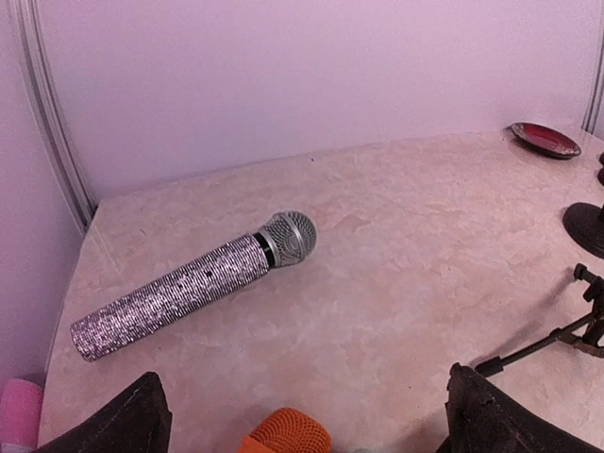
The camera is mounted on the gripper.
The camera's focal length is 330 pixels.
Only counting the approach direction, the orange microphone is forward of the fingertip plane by 3 centimeters.
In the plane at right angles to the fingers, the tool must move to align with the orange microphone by 1 centimeter left and 8 centimeters down.
